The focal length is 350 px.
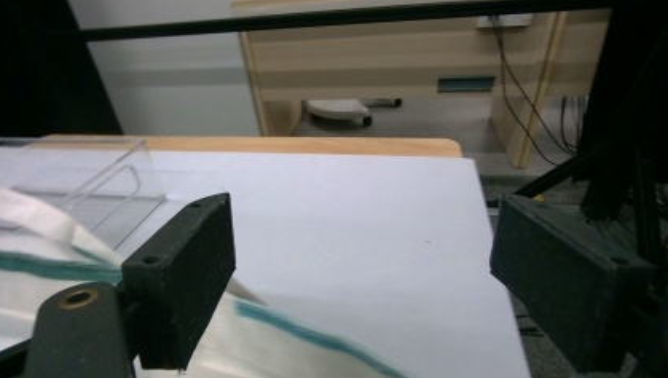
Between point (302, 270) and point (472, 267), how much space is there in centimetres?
14.4

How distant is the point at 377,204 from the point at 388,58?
1.130 metres

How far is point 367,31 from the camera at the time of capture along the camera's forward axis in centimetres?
131.0

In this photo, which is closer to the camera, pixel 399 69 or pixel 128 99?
pixel 399 69

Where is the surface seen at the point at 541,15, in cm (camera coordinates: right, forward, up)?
(70.0, 116.5, 58.7)

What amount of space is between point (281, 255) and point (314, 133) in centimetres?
168.4

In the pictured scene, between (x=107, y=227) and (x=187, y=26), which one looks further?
(x=187, y=26)

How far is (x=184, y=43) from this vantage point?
1418 millimetres

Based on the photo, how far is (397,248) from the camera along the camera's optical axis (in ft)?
1.030

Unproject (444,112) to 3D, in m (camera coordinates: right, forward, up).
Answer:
(0.643, 2.028, 0.448)

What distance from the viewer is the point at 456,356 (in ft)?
0.739

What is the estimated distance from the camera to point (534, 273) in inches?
3.23

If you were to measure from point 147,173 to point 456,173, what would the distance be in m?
0.353

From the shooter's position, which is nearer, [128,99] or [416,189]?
[416,189]

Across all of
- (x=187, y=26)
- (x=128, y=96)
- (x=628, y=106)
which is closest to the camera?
(x=628, y=106)

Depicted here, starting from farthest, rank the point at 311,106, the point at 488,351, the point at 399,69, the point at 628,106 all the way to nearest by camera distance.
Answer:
the point at 311,106
the point at 399,69
the point at 628,106
the point at 488,351

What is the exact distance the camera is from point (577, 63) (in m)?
1.209

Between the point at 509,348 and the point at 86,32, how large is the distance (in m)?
1.560

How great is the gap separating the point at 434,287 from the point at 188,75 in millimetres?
1520

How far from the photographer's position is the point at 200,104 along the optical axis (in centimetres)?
156.4

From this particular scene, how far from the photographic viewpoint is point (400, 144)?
0.523 metres

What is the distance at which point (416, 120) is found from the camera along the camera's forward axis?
6.436 ft

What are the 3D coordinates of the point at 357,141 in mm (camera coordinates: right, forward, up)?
(37, 542, 75)
